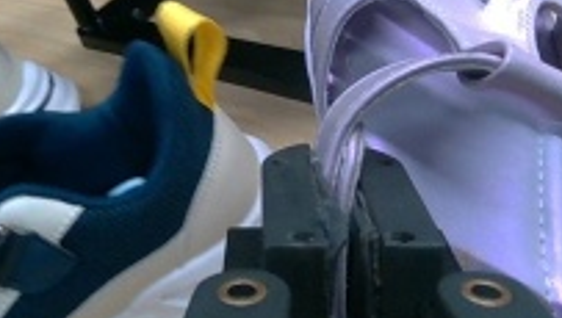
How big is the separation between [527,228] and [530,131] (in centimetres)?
1.9

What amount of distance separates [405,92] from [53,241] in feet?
0.417

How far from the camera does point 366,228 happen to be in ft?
0.276

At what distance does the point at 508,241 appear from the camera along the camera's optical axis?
0.117m

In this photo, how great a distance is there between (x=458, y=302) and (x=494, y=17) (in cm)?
6.1

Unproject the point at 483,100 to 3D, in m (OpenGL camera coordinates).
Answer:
(0.040, 0.012, -0.120)

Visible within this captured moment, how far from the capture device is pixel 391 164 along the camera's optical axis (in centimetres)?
10.7

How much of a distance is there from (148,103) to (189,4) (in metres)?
0.256

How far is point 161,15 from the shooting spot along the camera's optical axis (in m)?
0.210

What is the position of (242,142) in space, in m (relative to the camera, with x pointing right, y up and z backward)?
(-0.015, 0.007, -0.239)

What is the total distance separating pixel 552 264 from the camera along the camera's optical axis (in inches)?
4.52

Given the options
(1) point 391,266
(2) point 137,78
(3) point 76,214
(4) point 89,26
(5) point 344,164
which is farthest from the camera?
(4) point 89,26

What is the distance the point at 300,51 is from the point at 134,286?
187 millimetres

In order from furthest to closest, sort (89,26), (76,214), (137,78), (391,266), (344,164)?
1. (89,26)
2. (137,78)
3. (76,214)
4. (344,164)
5. (391,266)

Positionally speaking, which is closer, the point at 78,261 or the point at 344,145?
the point at 344,145

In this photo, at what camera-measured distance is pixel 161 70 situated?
206mm

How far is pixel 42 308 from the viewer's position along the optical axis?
0.668 feet

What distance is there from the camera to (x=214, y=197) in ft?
0.719

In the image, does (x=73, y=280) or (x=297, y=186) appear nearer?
(x=297, y=186)

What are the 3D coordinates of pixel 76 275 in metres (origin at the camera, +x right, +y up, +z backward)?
(-0.069, -0.039, -0.202)

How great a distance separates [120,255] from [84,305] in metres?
0.025

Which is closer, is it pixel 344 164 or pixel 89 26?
pixel 344 164

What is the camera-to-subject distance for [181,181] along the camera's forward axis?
0.679 ft
